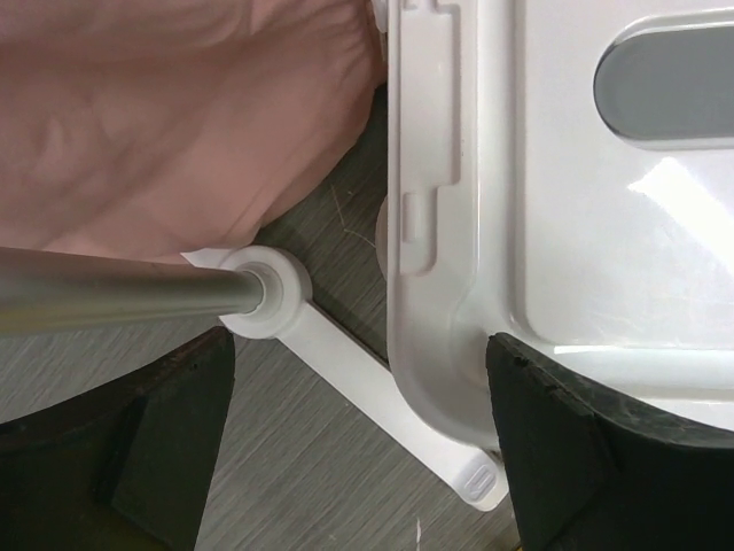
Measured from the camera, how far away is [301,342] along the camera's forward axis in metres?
0.30

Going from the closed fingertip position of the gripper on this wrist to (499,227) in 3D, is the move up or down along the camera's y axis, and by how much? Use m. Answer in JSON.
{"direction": "up", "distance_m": 0.033}

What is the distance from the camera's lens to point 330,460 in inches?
12.55

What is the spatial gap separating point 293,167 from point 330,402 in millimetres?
159

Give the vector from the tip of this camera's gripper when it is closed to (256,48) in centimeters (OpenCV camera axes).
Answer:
(-3.6, -9.8, 2.3)

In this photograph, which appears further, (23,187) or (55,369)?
(55,369)

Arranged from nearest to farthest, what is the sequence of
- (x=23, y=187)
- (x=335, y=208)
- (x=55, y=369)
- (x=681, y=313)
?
(x=681, y=313), (x=23, y=187), (x=335, y=208), (x=55, y=369)

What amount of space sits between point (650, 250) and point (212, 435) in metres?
0.13

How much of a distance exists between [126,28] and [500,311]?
5.28 inches

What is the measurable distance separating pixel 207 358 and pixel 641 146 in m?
0.13

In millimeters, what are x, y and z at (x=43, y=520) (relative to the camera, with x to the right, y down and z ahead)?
(-41, 31, 62)

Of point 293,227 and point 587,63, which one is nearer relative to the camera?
point 587,63

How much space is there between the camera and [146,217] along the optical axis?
21.9 cm

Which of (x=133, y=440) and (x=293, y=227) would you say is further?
(x=293, y=227)

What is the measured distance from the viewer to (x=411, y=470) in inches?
12.25

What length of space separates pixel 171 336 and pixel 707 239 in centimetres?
30.5

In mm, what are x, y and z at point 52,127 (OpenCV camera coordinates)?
(-101, -47, 158)

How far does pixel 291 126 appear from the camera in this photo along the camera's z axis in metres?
0.22

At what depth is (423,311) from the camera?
5.80 inches

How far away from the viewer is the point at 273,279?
0.941 feet

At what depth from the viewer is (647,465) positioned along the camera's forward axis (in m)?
0.06

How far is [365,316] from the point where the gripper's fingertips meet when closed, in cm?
16.6

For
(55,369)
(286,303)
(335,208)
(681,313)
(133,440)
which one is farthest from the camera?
(55,369)

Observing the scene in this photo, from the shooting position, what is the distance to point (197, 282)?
0.678 ft

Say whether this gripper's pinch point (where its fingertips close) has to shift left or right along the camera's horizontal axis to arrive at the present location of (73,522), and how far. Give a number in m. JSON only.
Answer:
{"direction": "left", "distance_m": 0.038}

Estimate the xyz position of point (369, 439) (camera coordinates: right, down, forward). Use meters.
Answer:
(0.002, 0.104, 0.315)

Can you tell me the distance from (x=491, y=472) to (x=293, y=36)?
24.2 centimetres
